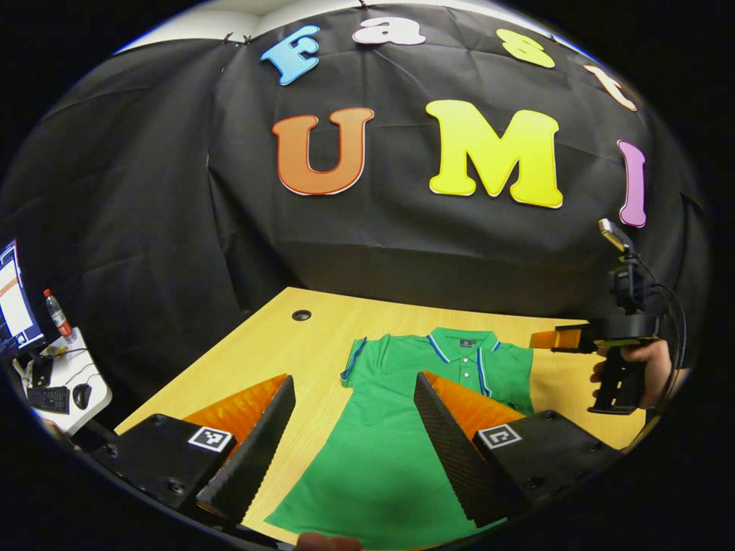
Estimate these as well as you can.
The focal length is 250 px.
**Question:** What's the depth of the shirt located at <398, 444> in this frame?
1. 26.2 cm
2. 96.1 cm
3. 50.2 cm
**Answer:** 1

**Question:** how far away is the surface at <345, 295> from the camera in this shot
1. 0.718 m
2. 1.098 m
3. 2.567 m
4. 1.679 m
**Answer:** 1

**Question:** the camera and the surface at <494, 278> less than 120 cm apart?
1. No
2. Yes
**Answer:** 2

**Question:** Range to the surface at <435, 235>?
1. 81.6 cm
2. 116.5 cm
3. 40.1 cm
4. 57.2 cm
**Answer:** 4

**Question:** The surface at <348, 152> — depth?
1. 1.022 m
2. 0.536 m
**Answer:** 2

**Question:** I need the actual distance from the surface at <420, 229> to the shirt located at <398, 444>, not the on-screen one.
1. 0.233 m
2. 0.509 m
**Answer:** 2

